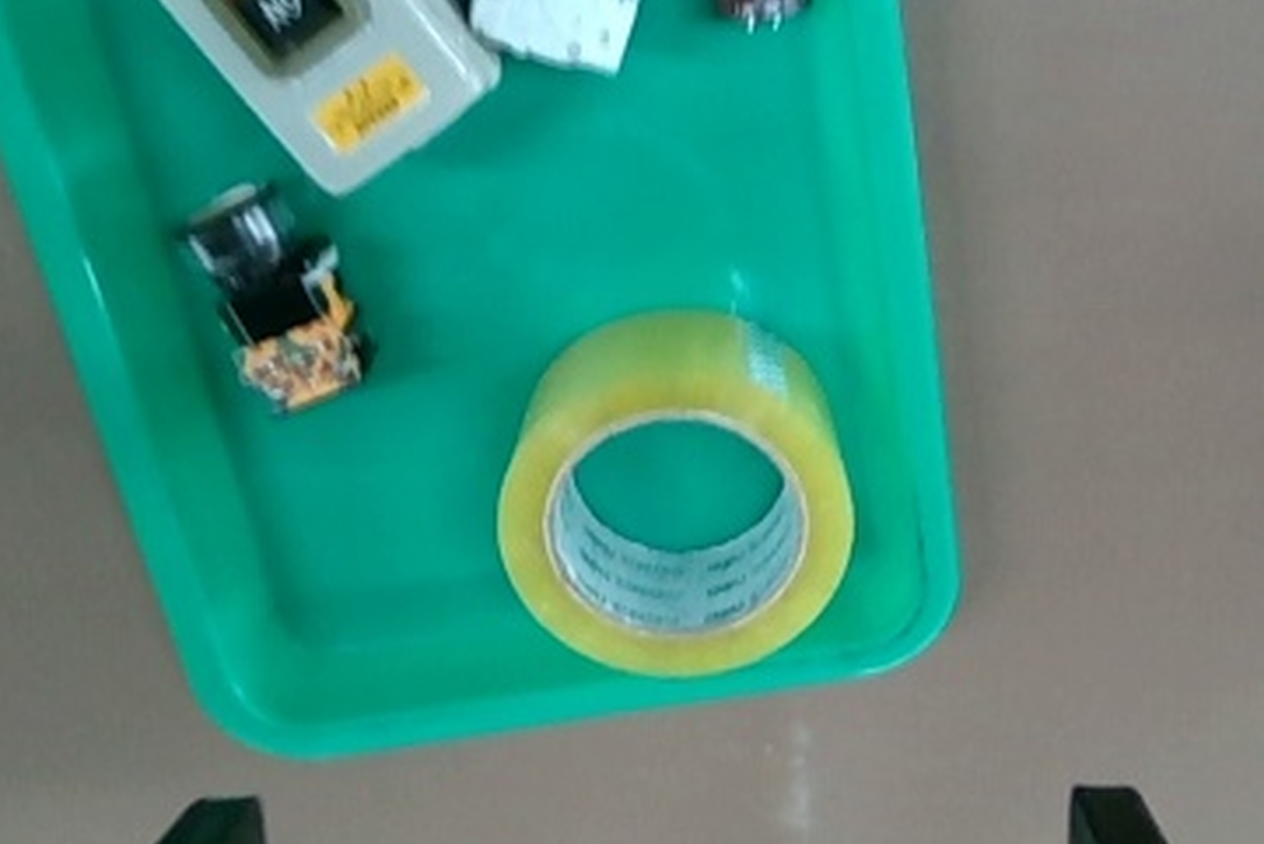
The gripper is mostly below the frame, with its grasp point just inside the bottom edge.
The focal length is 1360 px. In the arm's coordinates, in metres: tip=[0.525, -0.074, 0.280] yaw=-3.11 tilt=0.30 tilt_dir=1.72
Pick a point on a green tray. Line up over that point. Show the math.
Green tray: at (737, 176)
Going straight down, the gripper lands at: (691, 159)
Error right in the image ~ 0.015 m
Error up in the image ~ -0.006 m
Image right, in the arm's axes = (cos(yaw), sin(yaw)) = (cos(-3.11), sin(-3.11)) = (-1.000, -0.032)
Image up, in the arm's axes = (-sin(yaw), cos(yaw)) = (0.032, -1.000)
Move = error right * image right + error up * image up = 0.015 * (-1.000, -0.032) + (-0.006) * (0.032, -1.000) = (-0.015, 0.006) m
New position = tip + move = (0.525, -0.074) + (-0.015, 0.006) = (0.510, -0.068) m
Distance to move = sqrt((-0.015)**2 + 0.006**2) = 0.016 m
Lined up before the move (within 0.02 m)? 0.016 < 0.02, so yes
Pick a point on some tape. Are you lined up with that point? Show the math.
Tape: at (646, 607)
Going straight down, the gripper lands at: (691, 159)
Error right in the image ~ -0.020 m
Error up in the image ~ -0.140 m
Image right, in the arm's axes = (cos(yaw), sin(yaw)) = (cos(-3.11), sin(-3.11)) = (-1.000, -0.032)
Image up, in the arm's axes = (-sin(yaw), cos(yaw)) = (0.032, -1.000)
Move = error right * image right + error up * image up = -0.020 * (-1.000, -0.032) + (-0.140) * (0.032, -1.000) = (0.016, 0.141) m
New position = tip + move = (0.525, -0.074) + (0.016, 0.141) = (0.541, 0.067) m
Distance to move = sqrt(0.016**2 + 0.141**2) = 0.142 m
Lined up (within 0.02 m)? 0.142 >= 0.02, so no
